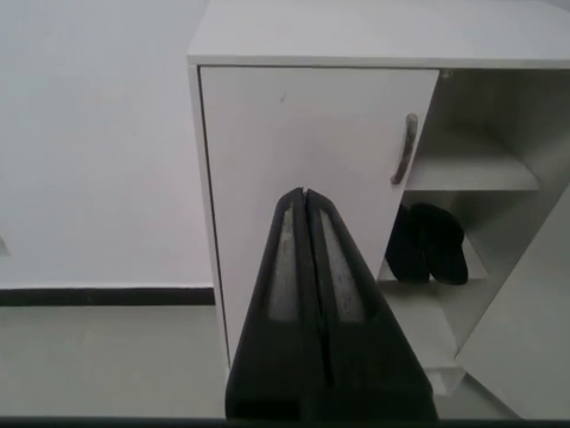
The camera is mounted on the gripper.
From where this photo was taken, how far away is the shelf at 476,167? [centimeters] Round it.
61 cm
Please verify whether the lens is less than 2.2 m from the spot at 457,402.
yep
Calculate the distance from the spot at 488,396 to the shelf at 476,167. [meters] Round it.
0.61 m
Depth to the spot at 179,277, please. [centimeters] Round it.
97 cm
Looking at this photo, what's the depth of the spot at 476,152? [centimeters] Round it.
65 cm
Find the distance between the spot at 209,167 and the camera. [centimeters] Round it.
43 cm
